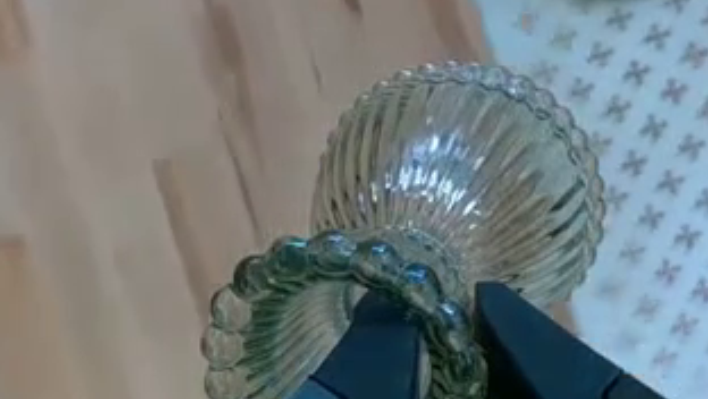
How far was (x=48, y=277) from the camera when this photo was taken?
16.33 inches

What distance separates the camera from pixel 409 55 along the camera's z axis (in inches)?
14.05

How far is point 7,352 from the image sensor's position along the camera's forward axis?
16.74 inches

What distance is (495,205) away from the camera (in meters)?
0.134

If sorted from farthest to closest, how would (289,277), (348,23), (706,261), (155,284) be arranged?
(155,284)
(348,23)
(706,261)
(289,277)

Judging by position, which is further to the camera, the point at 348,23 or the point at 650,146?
the point at 348,23

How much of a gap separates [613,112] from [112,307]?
0.980 feet

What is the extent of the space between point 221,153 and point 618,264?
0.760 feet

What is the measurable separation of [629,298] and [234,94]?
0.236m

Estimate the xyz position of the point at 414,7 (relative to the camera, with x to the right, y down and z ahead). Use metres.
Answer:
(0.029, -0.092, 0.354)

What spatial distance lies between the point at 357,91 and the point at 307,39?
3.7 cm

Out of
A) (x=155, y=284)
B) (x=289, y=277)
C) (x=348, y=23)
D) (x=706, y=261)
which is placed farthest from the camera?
(x=155, y=284)

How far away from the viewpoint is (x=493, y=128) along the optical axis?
0.142 meters

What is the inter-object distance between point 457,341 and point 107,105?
34.4 cm

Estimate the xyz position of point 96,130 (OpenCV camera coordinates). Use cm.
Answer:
(-13.7, -3.7, 40.1)

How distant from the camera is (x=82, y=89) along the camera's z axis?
1.315ft

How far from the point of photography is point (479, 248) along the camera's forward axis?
128 millimetres

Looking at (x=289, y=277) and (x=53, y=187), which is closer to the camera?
(x=289, y=277)

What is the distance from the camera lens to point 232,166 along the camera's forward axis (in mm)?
383

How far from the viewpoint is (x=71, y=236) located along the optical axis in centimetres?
40.9

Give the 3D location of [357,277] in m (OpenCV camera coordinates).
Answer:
(0.001, 0.011, 0.105)

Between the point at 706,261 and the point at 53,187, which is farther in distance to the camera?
the point at 53,187

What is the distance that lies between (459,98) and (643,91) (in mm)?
84
